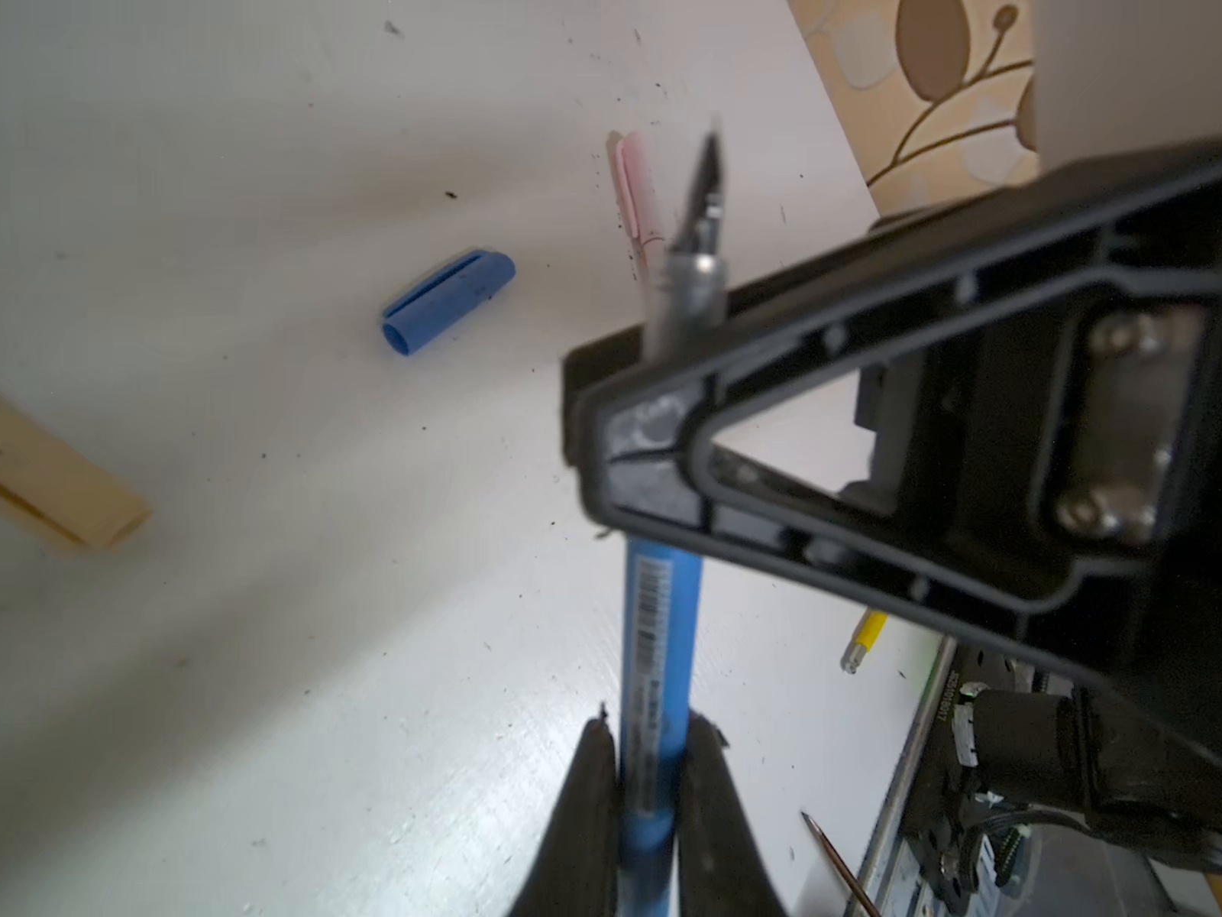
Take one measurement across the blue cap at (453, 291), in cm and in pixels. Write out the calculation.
True size ≈ 5.7 cm
Endpoints: (386, 340), (505, 254)
Size in the image = √((505 − 386)² + (340 − 254)²) = 147 px
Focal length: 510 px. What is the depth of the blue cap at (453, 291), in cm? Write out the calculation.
Depth = focal length × true size ÷ size in the image = 510 × 5.7 ÷ 147 = 19.8 cm
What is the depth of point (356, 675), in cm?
15.4
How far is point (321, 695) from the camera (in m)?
0.15
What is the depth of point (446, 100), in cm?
21.7
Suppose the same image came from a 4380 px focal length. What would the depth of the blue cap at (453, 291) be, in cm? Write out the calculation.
Depth = focal length × true size ÷ size in the image = 4380 × 5.7 ÷ 147 = 169.8 cm
